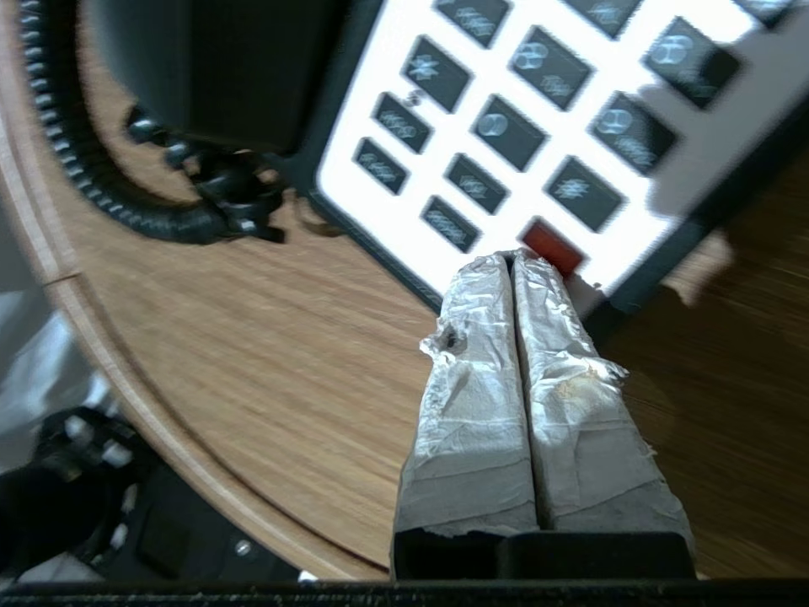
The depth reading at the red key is 5in.
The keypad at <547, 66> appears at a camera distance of 4in.
